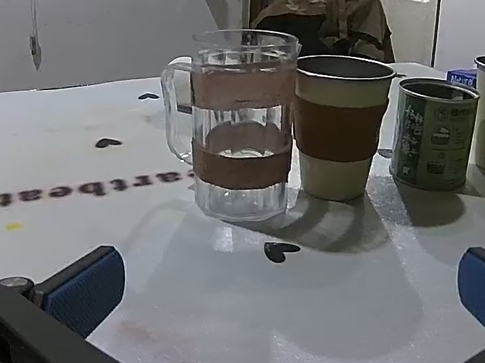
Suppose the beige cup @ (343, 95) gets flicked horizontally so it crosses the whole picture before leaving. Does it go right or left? left
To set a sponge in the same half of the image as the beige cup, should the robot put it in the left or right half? right
